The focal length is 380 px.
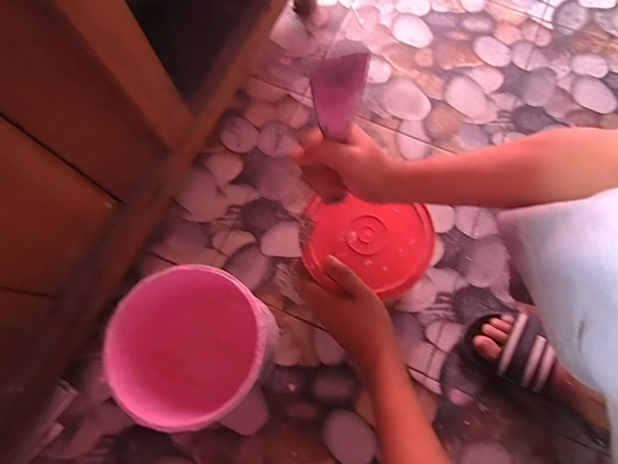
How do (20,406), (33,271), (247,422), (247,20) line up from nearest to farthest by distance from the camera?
(33,271), (20,406), (247,422), (247,20)

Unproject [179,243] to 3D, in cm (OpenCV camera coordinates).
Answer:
(-21.9, 1.9, 67.6)

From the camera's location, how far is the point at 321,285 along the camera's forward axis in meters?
0.451

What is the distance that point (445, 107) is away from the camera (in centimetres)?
74.0

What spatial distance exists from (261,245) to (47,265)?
0.998ft

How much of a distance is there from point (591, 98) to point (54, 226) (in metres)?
0.952

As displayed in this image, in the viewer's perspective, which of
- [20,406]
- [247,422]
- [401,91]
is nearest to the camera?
[20,406]

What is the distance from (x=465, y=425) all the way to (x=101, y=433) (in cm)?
55.2

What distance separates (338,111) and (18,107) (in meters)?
0.282

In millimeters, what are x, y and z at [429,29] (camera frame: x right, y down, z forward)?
(265, -440, 798)

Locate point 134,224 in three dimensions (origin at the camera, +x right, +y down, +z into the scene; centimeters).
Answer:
(-24.4, -1.1, 56.0)

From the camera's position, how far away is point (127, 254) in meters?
0.558

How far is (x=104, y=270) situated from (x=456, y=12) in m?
0.854

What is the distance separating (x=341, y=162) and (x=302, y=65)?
1.699 feet

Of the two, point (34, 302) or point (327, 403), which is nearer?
point (34, 302)

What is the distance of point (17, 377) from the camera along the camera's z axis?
1.520 ft

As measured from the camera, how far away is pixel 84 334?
531mm

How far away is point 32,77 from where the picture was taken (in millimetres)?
350

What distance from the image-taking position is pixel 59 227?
0.456 meters

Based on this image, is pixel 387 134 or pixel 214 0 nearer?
pixel 214 0

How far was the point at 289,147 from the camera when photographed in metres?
0.717

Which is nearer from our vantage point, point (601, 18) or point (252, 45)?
point (252, 45)

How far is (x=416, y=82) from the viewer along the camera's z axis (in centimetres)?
75.8
